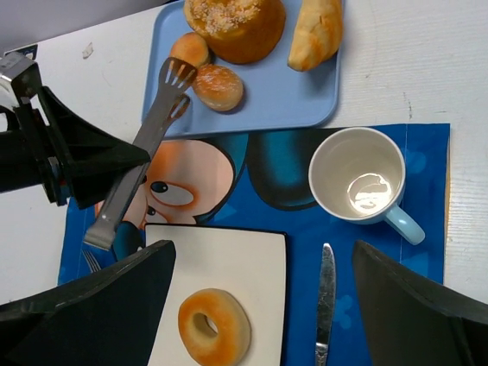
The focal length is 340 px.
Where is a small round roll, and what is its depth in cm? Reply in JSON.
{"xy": [218, 86], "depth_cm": 43.2}
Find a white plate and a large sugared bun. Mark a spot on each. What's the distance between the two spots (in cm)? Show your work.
White plate: pixel (251, 286), depth ≈ 41.0 cm
Large sugared bun: pixel (235, 21), depth ≈ 39.2 cm
Gap in the image plane ≈ 31.3 cm
Depth gap = 41.0 - 39.2 = 1.8 cm
Straight-line distance = √(gap in the image plane² + depth gap²) = √(31.3² + 1.8²) = 31.4 cm
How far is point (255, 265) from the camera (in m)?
0.411
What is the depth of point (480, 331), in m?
0.057
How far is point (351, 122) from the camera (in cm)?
40.4
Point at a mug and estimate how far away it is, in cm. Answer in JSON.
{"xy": [358, 177], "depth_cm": 37.4}
